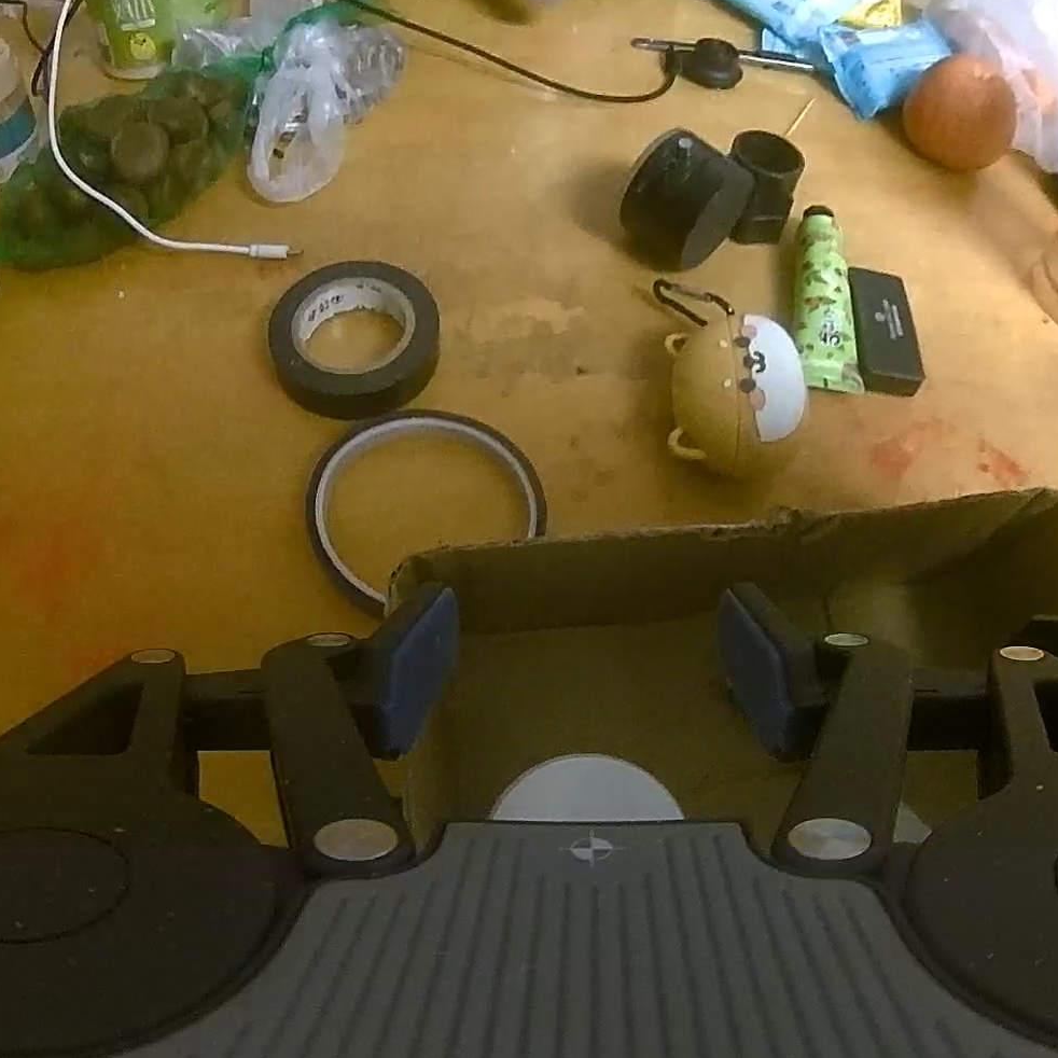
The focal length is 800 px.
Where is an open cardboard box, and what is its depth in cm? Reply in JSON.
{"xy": [706, 553], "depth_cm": 22.5}
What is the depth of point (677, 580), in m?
0.24
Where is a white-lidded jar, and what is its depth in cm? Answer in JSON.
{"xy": [587, 790], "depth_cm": 22.5}
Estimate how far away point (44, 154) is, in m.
0.29
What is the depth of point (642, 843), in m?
0.06
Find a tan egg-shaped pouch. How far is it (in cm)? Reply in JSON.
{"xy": [738, 397], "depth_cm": 27.5}
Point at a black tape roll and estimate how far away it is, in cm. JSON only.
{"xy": [352, 337], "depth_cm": 30.2}
